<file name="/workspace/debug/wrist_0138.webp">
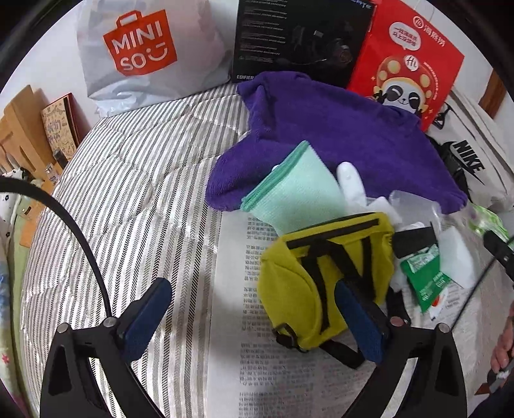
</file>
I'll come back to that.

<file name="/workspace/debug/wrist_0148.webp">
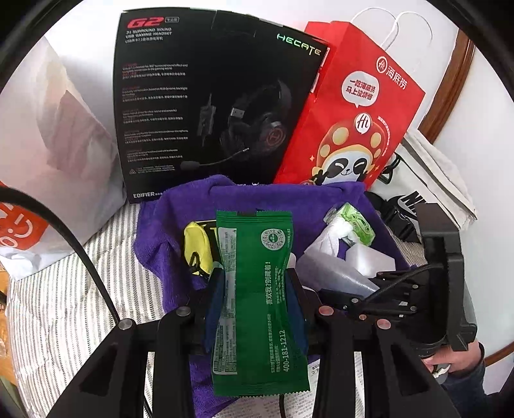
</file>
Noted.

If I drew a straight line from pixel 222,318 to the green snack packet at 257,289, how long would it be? 1.1 inches
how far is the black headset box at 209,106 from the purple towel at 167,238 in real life 5.3 inches
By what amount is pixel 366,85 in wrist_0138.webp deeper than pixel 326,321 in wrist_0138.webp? 5.6 inches
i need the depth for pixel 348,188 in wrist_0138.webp 6.1 inches
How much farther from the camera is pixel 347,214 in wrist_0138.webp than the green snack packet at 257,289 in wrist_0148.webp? 0.8 inches
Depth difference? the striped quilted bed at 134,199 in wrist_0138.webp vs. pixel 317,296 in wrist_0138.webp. 2.6 inches
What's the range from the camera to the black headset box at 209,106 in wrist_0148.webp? 6.6 inches
